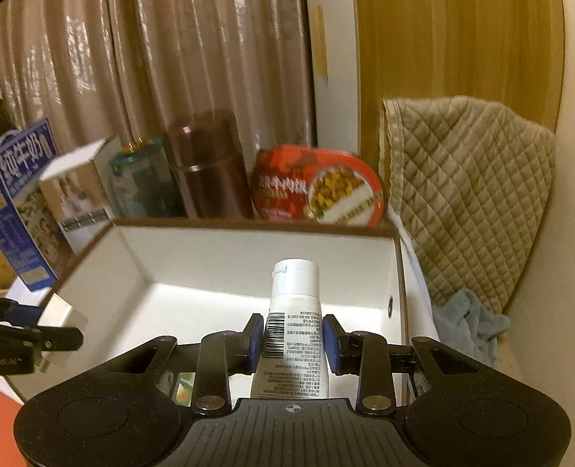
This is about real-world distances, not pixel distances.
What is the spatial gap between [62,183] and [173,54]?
1.04 meters

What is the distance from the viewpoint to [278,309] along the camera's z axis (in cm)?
13.2

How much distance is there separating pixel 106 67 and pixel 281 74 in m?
0.88

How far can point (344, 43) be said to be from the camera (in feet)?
1.48

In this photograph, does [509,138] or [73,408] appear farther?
[509,138]

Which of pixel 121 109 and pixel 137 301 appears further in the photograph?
pixel 121 109

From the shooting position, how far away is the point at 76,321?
17.2 cm

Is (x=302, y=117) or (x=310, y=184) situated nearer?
(x=310, y=184)

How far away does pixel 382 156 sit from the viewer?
45.7cm

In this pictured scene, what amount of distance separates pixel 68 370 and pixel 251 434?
33.1cm

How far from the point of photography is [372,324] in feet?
0.97

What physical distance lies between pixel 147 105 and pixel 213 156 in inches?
42.93

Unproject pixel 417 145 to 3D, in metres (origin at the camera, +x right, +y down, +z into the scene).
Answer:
(0.205, -0.144, 0.404)

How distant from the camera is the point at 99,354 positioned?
0.28 m

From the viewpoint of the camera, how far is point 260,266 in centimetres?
30.5

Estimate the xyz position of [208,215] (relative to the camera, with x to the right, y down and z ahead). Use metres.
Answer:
(-0.117, -0.028, 0.411)

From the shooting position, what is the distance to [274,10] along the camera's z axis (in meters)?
0.95

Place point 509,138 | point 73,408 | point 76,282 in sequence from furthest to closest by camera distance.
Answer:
point 509,138, point 76,282, point 73,408

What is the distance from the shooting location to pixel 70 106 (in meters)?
1.09

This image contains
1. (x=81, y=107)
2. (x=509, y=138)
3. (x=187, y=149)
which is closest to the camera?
(x=187, y=149)

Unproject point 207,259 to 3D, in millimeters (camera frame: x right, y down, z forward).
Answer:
(-93, 29, 319)

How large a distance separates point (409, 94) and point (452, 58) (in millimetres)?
113

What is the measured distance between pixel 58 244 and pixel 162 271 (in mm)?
294
